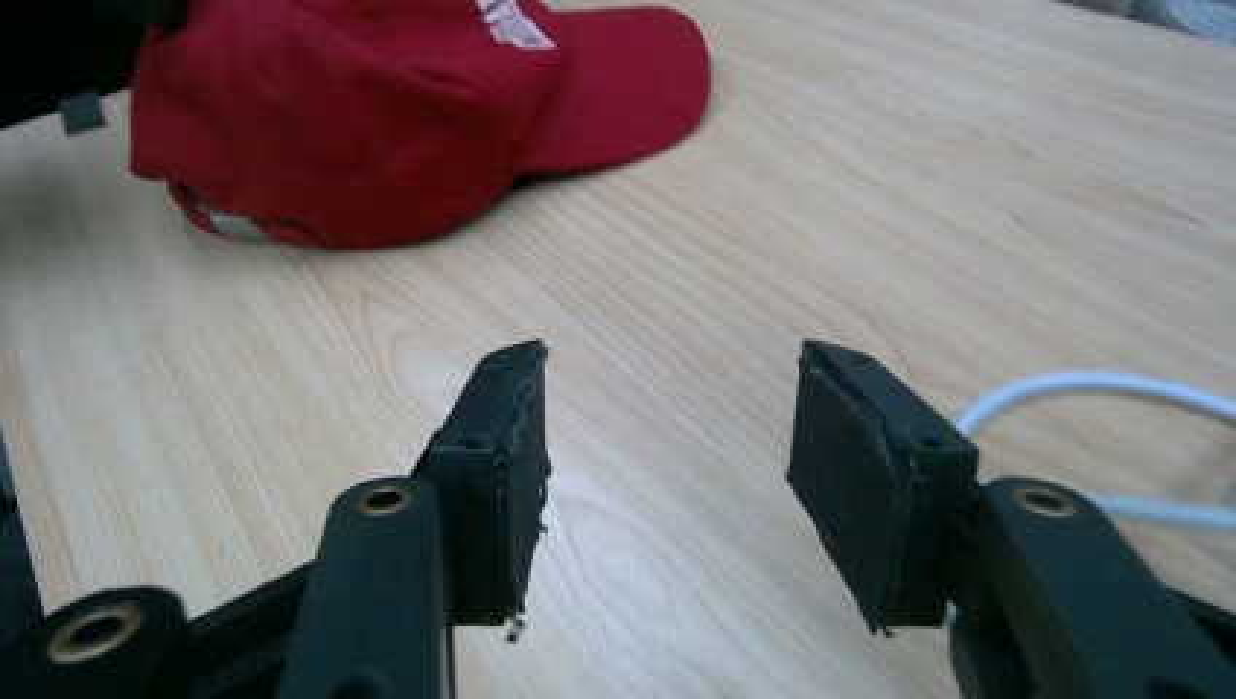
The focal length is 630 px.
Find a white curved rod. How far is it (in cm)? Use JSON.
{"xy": [1088, 382], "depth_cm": 20.7}
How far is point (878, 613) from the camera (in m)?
0.077
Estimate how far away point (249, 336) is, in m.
0.244
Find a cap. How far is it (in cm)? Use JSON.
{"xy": [380, 117], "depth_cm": 24.9}
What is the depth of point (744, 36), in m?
0.399
